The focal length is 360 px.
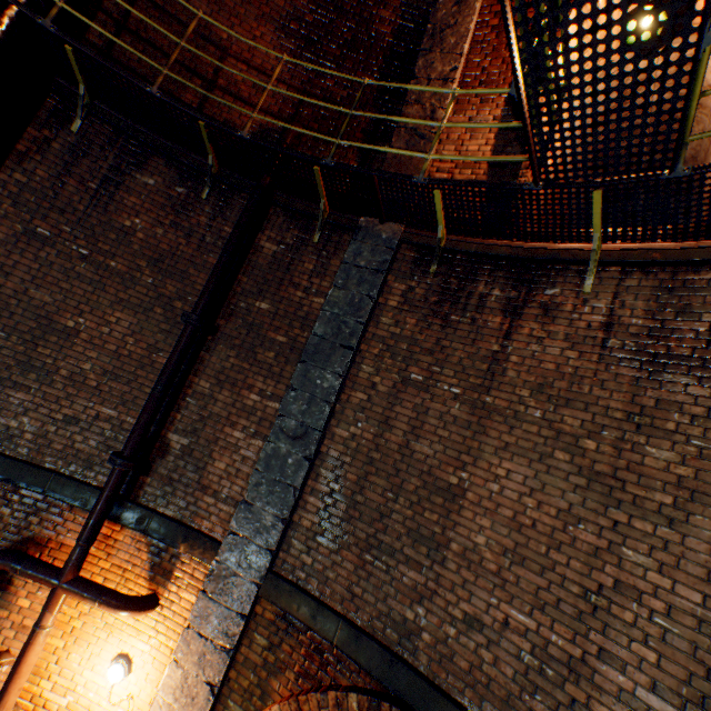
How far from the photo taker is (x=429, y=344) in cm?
469

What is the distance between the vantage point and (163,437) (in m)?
4.94

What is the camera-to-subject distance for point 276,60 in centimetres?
571

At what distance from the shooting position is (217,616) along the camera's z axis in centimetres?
421

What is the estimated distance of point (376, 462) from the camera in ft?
14.6

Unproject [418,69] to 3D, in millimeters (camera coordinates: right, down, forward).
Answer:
(946, -4313, 5359)

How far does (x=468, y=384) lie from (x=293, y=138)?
4.52m

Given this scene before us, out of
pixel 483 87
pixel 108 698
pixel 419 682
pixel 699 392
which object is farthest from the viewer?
pixel 483 87

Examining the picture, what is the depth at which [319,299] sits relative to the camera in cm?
527

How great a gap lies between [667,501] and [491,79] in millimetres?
5745

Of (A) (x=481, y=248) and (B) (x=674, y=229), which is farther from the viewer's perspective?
(A) (x=481, y=248)

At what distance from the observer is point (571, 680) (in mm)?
2973

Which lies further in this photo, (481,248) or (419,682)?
(481,248)

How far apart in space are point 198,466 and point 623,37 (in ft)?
19.2

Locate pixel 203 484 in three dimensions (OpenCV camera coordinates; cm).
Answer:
(-205, 175, 480)

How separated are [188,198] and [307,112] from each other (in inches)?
93.2

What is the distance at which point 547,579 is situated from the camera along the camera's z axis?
3.31 meters

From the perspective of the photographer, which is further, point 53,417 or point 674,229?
point 53,417

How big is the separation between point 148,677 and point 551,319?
21.3ft

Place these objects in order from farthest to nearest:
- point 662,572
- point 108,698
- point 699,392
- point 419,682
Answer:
1. point 108,698
2. point 419,682
3. point 699,392
4. point 662,572

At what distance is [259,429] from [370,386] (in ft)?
5.42

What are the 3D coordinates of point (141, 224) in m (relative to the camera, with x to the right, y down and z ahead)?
(-3.18, -1.94, 5.29)

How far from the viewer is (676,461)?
3.09 meters
